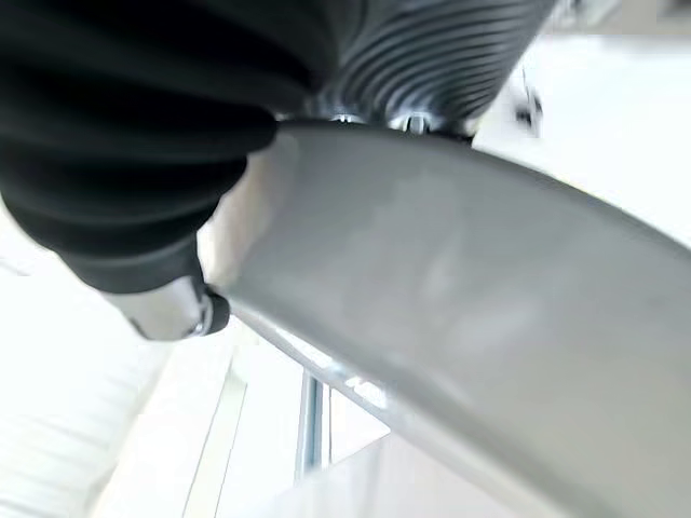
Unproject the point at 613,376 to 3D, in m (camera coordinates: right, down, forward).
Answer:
(0.053, 0.019, 0.064)

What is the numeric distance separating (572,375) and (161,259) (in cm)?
8.5

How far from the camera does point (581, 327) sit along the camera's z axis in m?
0.065

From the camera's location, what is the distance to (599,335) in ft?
0.209

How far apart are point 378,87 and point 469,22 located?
0.089 ft

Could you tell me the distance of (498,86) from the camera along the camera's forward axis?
107 mm

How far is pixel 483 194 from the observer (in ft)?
0.217

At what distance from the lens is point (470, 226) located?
6.8 centimetres

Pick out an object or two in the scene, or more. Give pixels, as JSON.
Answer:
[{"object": "plate", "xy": [464, 302]}]

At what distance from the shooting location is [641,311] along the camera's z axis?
61mm

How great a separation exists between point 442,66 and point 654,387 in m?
0.091

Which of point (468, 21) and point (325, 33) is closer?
point (325, 33)

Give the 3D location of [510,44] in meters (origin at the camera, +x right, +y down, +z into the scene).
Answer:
(0.049, -0.062, 0.092)

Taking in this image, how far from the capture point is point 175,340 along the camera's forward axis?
0.342 ft

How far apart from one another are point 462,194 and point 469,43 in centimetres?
5.1

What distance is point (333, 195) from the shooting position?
0.244 feet

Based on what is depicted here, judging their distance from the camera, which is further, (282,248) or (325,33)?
(282,248)

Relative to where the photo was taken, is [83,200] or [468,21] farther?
[468,21]
